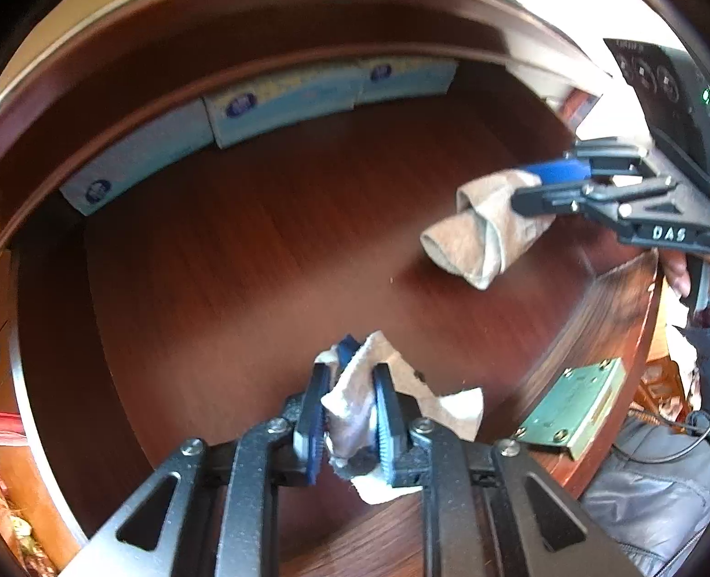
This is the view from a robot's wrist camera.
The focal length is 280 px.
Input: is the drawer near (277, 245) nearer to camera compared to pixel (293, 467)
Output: no
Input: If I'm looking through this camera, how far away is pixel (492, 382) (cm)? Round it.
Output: ~16 centimeters
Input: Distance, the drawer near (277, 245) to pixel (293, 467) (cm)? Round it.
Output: ~14 centimeters
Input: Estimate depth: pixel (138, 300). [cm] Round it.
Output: ~14 centimeters
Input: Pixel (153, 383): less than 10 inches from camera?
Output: yes
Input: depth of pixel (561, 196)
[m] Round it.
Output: ~0.13 meters
